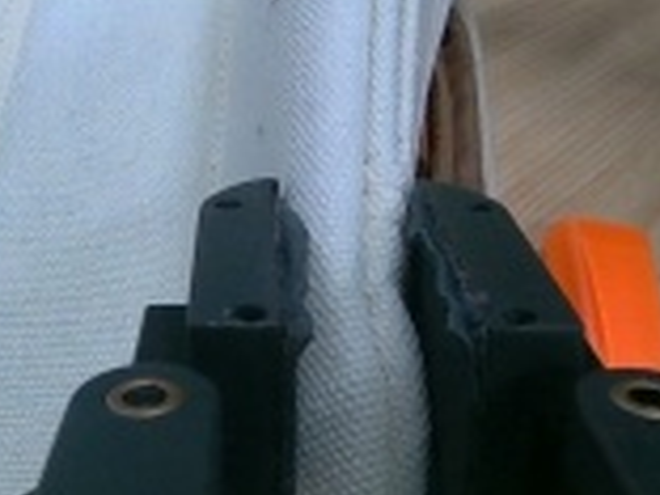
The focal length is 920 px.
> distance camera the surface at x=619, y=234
21.1 centimetres
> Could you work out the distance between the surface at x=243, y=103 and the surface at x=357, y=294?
6.1 centimetres
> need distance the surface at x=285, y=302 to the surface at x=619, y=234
13.8 centimetres
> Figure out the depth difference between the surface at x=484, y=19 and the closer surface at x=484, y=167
3.8 centimetres
